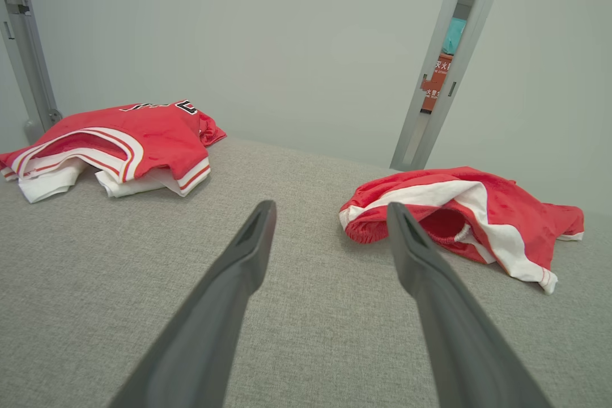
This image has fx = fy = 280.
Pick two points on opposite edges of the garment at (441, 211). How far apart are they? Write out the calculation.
Physical size ≈ 24.6 cm
Opposite edges: (356, 189), (554, 242)
Size in the image = sqrt((554 - 356)^2 + (242 - 189)^2) = 205 px
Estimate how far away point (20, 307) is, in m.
0.180
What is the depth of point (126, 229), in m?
0.252
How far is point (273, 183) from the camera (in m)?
0.356
